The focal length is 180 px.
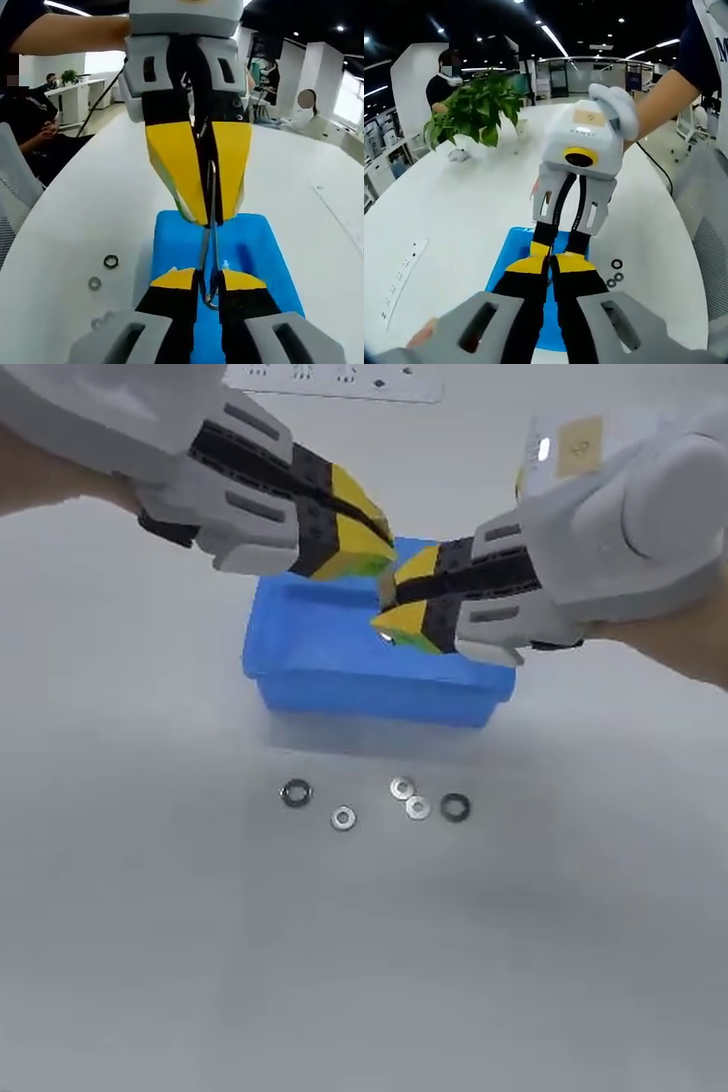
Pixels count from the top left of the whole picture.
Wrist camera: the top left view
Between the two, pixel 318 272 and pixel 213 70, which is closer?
pixel 213 70

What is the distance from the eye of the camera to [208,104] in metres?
0.089

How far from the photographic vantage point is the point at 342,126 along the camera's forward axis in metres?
2.249

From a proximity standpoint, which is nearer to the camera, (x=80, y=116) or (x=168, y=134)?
(x=168, y=134)

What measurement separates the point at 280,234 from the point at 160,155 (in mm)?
239

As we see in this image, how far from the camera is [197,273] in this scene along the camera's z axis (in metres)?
0.099

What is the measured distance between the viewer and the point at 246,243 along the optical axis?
0.207 metres

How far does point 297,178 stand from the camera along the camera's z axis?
1.273 feet

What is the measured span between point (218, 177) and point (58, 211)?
27.2 centimetres

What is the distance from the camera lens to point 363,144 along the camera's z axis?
1.672 metres

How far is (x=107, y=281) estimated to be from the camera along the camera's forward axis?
16.6 cm

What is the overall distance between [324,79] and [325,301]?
4415mm

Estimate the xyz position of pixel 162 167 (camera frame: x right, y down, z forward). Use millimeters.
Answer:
(-9, -6, 82)

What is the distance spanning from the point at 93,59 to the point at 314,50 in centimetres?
513.8

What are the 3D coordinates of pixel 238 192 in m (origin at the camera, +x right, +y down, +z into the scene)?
(0.026, 0.005, 0.082)

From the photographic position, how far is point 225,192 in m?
0.081

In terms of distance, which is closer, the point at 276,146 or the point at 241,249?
the point at 241,249
